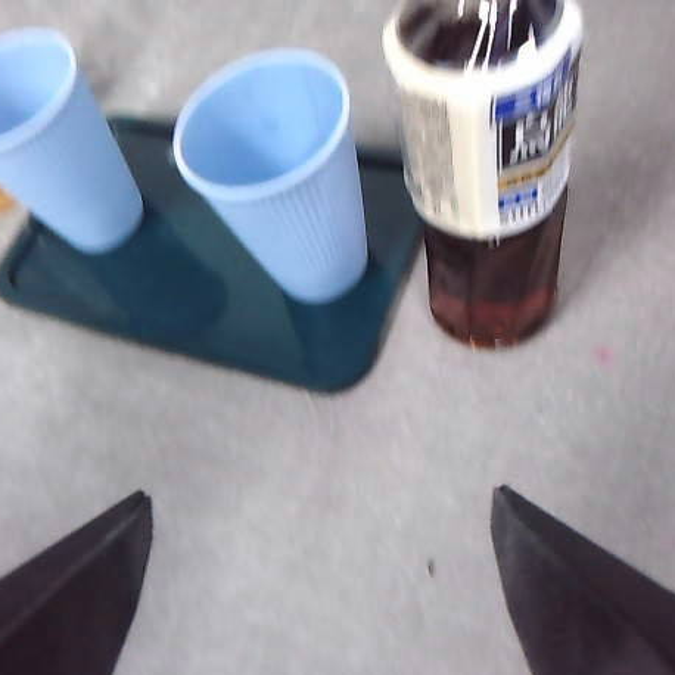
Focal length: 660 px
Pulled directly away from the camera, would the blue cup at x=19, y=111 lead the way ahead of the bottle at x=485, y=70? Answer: yes
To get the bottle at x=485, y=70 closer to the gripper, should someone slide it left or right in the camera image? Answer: left
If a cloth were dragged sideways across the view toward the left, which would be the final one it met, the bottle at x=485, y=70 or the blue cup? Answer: the blue cup
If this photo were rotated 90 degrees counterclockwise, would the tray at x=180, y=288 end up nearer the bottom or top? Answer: bottom
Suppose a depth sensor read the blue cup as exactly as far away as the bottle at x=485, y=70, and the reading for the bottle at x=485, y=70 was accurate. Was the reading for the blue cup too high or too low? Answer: too low
